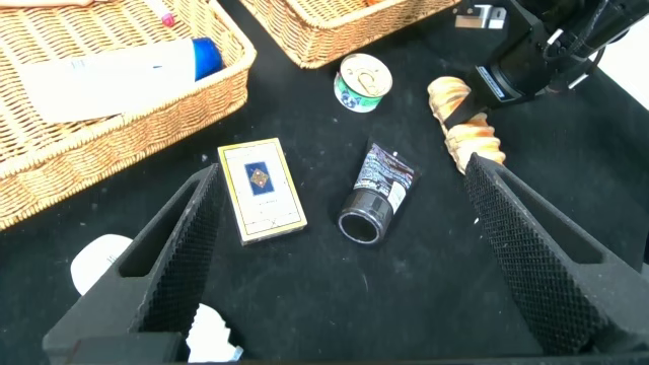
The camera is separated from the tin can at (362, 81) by 14.8 in.
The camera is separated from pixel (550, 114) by 20.0 in.
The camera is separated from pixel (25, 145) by 11.1 in.
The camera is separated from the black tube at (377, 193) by 12.4 in.
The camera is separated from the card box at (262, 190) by 12.2 in.
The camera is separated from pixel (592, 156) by 19.3 in.
